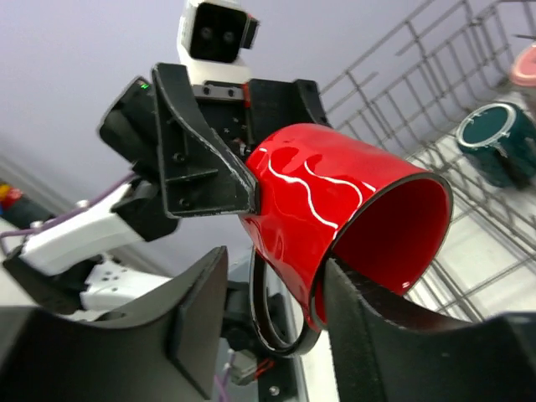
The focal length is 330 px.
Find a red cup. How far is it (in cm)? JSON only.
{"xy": [341, 197], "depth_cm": 13.3}
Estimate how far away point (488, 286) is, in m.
0.414
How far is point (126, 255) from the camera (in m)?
0.744
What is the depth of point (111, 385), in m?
0.049
